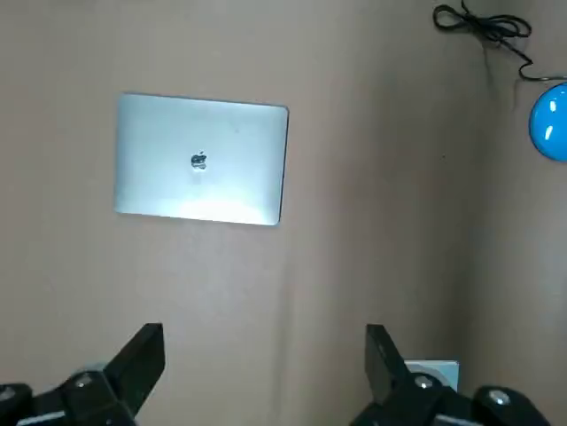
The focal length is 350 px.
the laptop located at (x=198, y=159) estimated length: 303 millimeters
